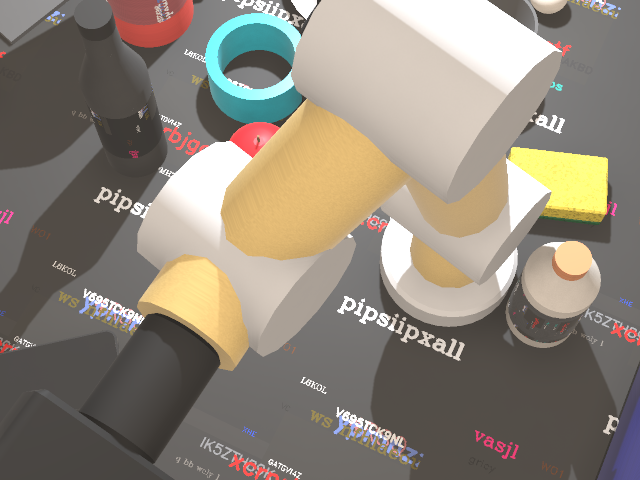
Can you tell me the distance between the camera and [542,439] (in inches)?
37.61

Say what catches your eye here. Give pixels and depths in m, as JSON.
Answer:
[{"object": "bottle", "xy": [553, 293], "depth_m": 0.892}]

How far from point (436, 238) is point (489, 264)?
0.048 metres

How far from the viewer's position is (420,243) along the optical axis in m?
0.929

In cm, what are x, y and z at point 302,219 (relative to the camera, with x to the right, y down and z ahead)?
(-1.0, -1.2, 61.1)

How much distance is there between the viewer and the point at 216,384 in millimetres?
973

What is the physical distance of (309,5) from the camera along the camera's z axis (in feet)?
3.659

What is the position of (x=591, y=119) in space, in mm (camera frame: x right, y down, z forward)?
(272, -121, 1082)

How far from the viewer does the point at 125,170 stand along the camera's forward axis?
1042 millimetres

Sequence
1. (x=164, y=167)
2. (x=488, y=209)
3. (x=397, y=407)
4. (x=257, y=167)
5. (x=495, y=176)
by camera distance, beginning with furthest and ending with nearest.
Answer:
1. (x=164, y=167)
2. (x=397, y=407)
3. (x=488, y=209)
4. (x=495, y=176)
5. (x=257, y=167)

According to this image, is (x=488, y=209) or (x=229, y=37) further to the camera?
(x=229, y=37)

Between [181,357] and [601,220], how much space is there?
20.82 inches

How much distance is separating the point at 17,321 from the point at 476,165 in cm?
58.1

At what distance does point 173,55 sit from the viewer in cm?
110.9

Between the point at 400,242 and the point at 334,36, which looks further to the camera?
the point at 400,242

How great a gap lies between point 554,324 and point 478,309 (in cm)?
7.3

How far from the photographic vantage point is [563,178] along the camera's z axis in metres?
1.025

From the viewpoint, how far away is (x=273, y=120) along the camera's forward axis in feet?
3.529
